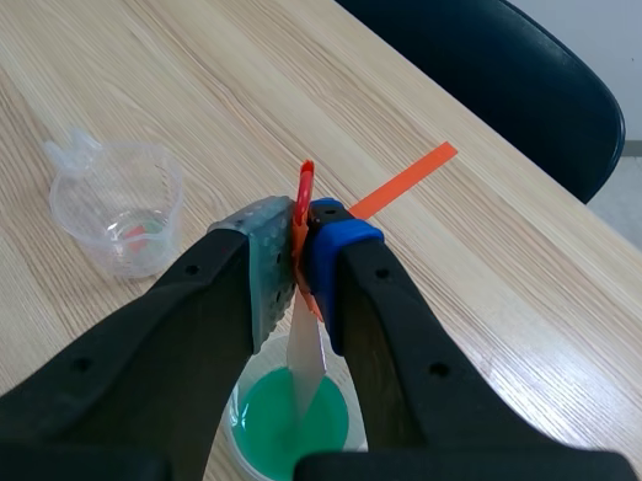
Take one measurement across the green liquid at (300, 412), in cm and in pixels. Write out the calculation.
Real size ≈ 8.2 cm
Endpoints: (241, 453), (337, 388)
Size in pixels = √((337 - 241)² + (453 - 388)²) = 116 px
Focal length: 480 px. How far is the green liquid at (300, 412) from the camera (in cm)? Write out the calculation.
Distance from the camera = focal length × real size / size in pixels = 480 × 8.2 / 116 = 33.9 cm
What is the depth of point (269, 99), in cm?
54.4
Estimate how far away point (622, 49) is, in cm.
119.3
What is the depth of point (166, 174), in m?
0.391
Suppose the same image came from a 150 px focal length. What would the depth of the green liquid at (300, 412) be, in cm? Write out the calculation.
Distance from the camera = focal length × real size / size in pixels = 150 × 8.2 / 116 = 10.6 cm
